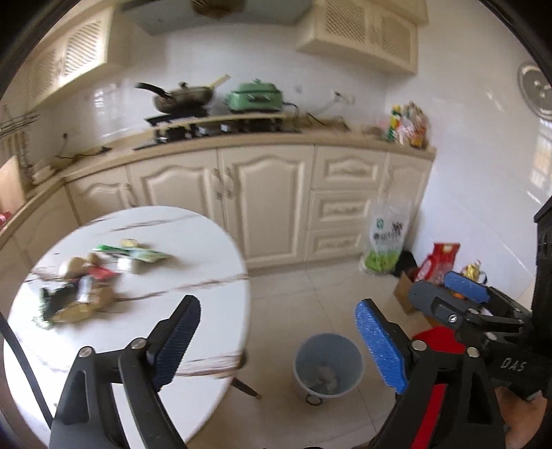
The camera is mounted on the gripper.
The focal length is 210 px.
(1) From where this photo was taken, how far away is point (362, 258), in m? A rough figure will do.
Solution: The depth is 1.35 metres.
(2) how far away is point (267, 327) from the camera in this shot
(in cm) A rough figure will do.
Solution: It's roughly 99 centimetres from the lens.
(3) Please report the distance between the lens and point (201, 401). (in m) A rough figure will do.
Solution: Close to 0.15 metres.
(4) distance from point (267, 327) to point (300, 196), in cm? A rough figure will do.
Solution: approx 67 centimetres
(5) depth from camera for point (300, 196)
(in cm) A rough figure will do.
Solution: I'd estimate 103 centimetres.
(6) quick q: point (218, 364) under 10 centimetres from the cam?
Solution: no
